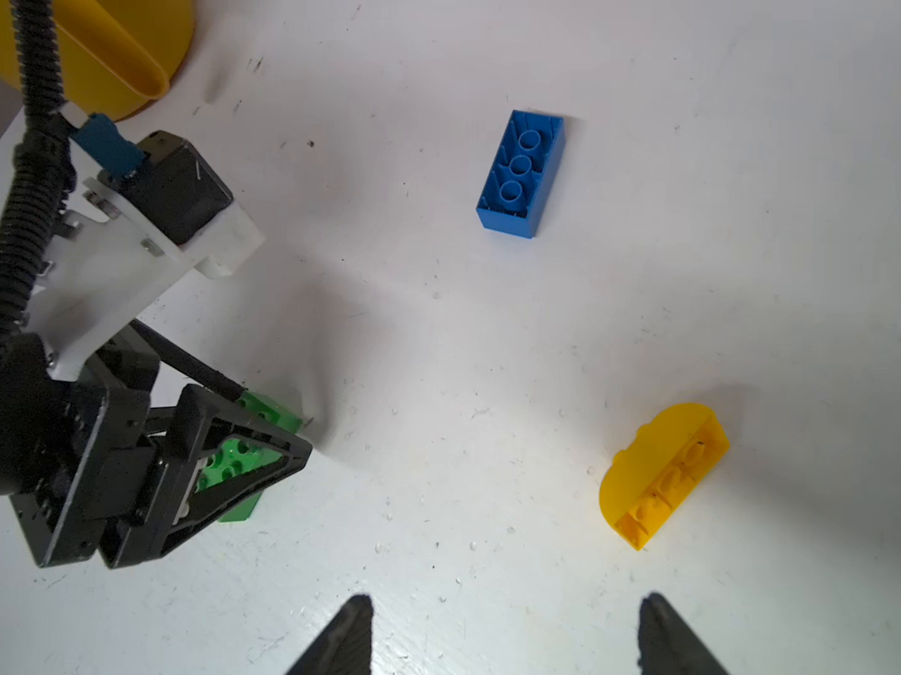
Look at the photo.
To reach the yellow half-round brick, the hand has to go right.
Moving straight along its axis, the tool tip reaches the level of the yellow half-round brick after 8 centimetres.
